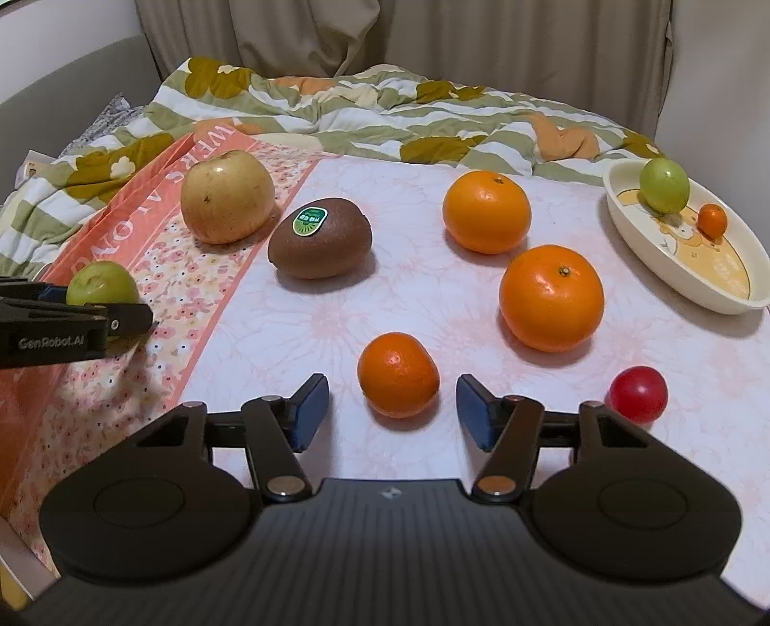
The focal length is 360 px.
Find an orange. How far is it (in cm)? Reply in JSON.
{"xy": [487, 212], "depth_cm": 21.2}
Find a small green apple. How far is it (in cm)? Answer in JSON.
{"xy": [664, 183], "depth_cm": 24.9}
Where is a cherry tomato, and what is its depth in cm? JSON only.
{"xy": [637, 394], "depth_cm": 14.1}
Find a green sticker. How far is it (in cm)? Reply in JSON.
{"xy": [311, 218], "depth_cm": 20.0}
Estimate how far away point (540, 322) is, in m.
0.16
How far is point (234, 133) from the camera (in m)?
0.40
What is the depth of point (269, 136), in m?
0.72
